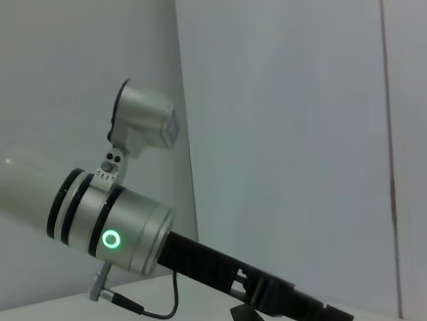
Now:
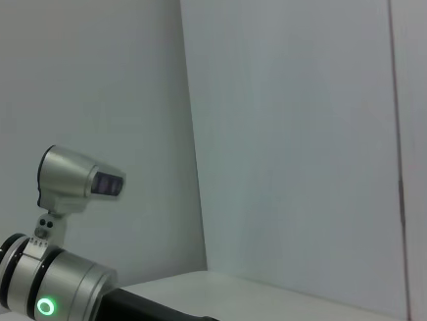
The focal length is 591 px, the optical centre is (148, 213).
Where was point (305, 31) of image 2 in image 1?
[299, 35]
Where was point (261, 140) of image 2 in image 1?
[256, 142]
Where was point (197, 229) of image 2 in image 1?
[192, 229]
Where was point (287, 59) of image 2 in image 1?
[281, 61]
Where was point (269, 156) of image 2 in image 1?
[264, 157]
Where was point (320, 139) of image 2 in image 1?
[314, 141]
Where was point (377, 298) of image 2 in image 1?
[369, 297]
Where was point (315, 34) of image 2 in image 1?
[309, 37]
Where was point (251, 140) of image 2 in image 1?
[245, 142]
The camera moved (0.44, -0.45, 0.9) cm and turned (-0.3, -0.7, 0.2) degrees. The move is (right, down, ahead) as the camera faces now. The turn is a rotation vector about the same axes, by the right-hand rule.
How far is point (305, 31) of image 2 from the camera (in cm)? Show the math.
Same point in image 1: (299, 35)
Lens distortion: small
Corrected for the turn = (299, 35) rotated by (0.3, 0.7, -0.2) degrees = (306, 31)
Parallax in x = 306 - 305 = 1 px, too small to triangulate
Estimated depth ≈ 71.0 cm
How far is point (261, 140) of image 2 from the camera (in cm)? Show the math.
Same point in image 1: (256, 142)
Lens distortion: small
Corrected for the turn = (256, 142) rotated by (0.3, 0.7, -0.2) degrees = (263, 138)
Parallax in x = 263 - 261 = 2 px, too small to triangulate
Estimated depth ≈ 81.8 cm
